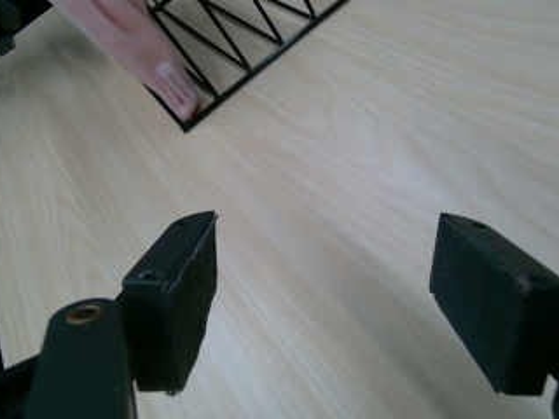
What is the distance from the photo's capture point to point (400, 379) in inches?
5.81

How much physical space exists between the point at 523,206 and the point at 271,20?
231 mm

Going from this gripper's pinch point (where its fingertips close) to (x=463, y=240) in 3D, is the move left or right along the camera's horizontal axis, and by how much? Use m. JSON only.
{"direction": "right", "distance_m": 0.031}

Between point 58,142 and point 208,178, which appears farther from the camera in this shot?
point 58,142

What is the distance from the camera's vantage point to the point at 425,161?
0.190 m

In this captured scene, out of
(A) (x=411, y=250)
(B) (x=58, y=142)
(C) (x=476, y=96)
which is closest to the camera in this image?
(A) (x=411, y=250)

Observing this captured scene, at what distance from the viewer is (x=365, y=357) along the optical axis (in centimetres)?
15.6

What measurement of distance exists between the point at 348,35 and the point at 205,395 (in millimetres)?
234

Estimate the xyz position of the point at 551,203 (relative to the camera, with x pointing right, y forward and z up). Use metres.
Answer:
(0.116, 0.158, 0.003)

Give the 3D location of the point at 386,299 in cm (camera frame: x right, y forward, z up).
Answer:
(4.7, 16.4, -3.9)

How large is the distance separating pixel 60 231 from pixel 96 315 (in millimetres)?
233

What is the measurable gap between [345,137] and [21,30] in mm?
497

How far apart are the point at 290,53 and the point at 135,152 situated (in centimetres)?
13.4

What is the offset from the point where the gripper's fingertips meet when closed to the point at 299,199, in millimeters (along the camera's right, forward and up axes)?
(0, 94, 14)

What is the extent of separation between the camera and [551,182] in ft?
0.532

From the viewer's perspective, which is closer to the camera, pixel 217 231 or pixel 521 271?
pixel 521 271

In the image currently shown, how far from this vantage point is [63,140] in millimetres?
324

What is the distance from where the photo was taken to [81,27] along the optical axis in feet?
0.682

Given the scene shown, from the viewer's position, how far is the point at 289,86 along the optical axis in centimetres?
25.4

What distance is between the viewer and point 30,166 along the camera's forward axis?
12.70 inches

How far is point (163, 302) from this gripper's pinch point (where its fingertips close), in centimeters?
5.5

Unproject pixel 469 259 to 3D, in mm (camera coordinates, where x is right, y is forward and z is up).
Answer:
(42, 83, -11)

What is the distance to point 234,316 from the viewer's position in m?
0.187

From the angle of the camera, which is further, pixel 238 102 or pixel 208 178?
pixel 238 102

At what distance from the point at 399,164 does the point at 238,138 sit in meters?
0.105

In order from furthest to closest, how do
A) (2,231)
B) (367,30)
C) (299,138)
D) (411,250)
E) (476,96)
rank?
(2,231) > (367,30) > (299,138) > (476,96) > (411,250)

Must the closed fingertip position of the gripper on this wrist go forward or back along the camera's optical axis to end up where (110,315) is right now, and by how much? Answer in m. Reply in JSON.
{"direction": "back", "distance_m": 0.045}
